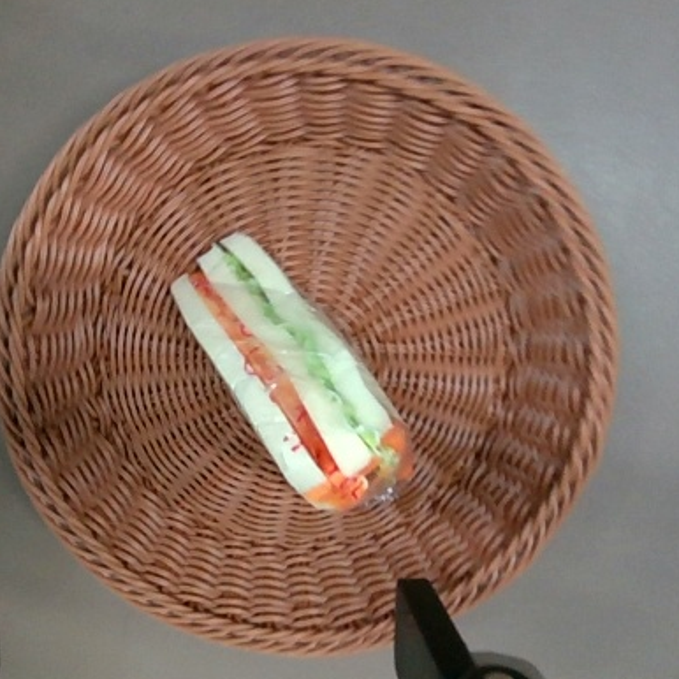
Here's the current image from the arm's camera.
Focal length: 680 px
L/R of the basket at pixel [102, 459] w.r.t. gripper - Left.
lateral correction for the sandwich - Right.
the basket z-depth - 36 cm.
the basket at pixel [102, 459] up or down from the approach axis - Down.
